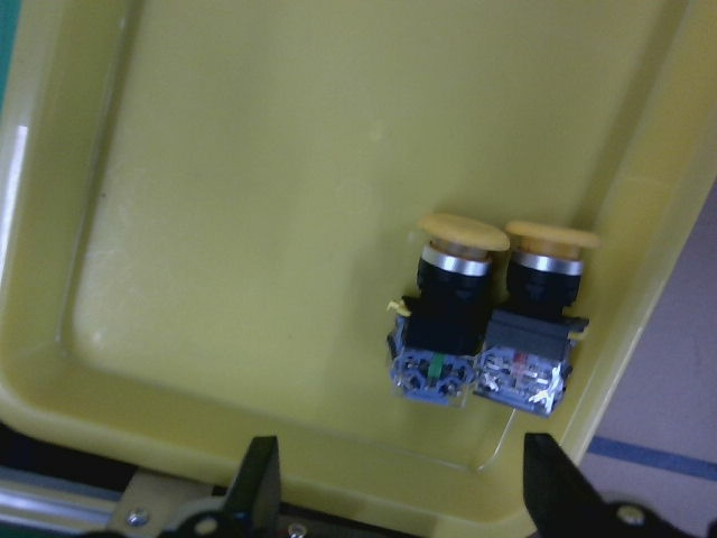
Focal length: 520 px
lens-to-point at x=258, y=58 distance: 0.210 metres
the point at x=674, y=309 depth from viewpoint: 0.246 metres
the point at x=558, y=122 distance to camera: 0.222 metres
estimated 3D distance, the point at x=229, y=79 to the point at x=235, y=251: 0.072 metres
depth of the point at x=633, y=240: 0.219 metres
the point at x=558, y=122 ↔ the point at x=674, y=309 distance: 0.107 metres
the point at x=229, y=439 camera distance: 0.230 metres
